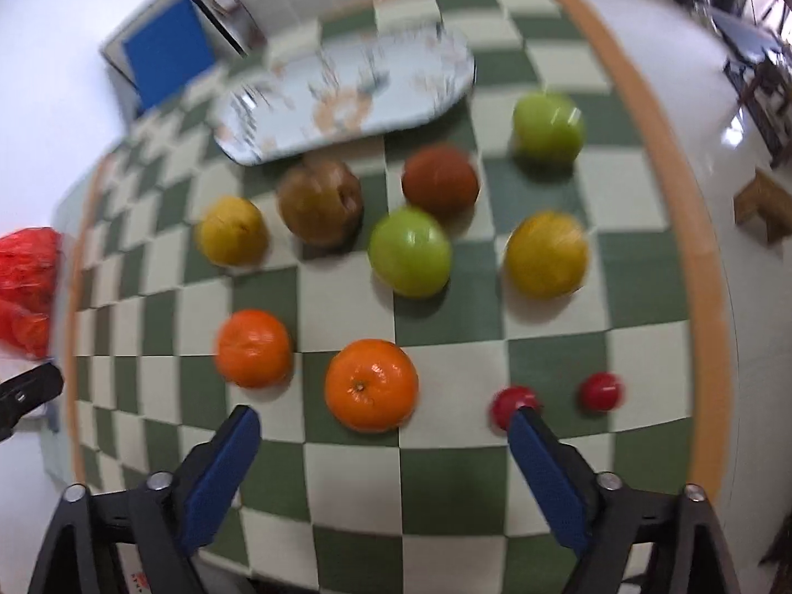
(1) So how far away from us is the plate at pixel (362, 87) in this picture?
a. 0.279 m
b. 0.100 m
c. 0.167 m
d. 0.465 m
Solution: a
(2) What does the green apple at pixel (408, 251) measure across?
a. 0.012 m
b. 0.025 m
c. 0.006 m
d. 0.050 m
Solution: d
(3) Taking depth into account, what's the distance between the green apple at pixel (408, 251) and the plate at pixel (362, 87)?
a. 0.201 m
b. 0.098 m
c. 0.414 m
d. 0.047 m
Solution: a
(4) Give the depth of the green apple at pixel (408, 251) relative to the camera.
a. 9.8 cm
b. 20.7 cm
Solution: b
